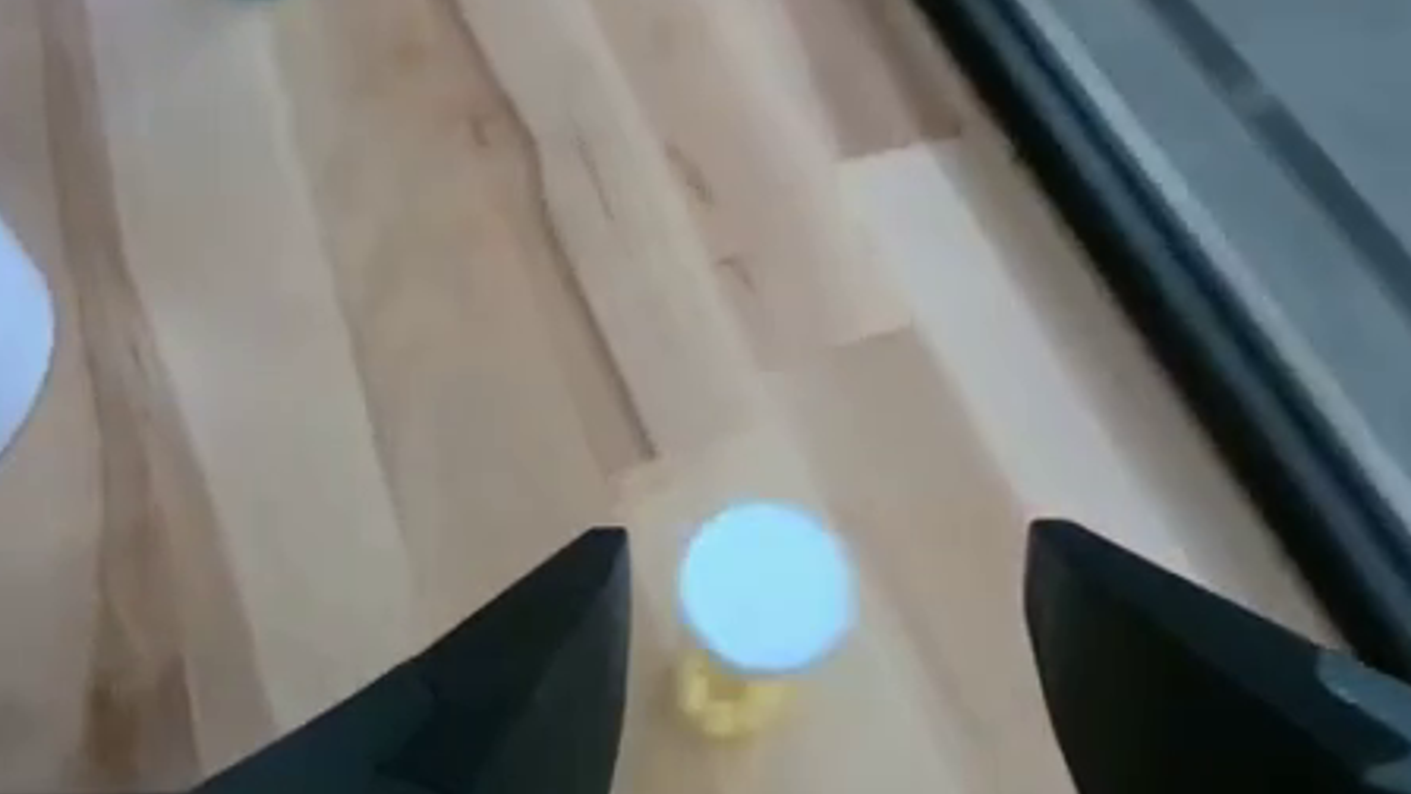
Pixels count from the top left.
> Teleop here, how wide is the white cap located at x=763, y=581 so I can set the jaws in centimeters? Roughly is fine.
3
